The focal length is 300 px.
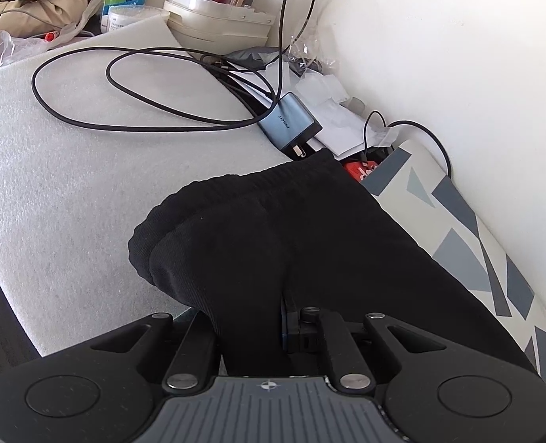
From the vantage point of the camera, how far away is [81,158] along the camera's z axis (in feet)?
0.584

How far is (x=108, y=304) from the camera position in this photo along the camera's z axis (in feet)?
0.437

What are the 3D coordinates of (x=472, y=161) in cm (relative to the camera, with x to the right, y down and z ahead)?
(32.8, -9.9, 39.8)

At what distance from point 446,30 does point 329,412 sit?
19.84 inches

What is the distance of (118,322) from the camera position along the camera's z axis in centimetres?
13.1

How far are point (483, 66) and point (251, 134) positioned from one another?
37.4cm

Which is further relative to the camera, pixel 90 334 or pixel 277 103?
pixel 277 103

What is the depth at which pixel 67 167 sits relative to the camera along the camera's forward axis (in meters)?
0.168

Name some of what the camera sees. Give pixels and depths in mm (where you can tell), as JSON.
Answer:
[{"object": "looped black cable", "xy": [140, 98]}, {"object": "patterned cloth", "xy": [476, 250], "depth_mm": 353}, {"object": "white foam sheet", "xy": [68, 163], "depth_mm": 170}, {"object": "white wall", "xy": [464, 44], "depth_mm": 317}, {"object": "black garment", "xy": [286, 250]}, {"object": "grey charger", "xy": [290, 121], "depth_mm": 330}]

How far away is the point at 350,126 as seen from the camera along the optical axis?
1.365ft

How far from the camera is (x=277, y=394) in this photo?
0.182ft

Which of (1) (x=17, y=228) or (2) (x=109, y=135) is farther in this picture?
(2) (x=109, y=135)

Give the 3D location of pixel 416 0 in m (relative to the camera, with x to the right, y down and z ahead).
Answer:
(0.228, -0.350, 0.326)

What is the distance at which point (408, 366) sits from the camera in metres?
0.061

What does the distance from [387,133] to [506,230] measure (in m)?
0.275

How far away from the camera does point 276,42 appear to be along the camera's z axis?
0.480 m

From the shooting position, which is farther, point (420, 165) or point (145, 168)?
point (420, 165)

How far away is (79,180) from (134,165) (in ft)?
0.140
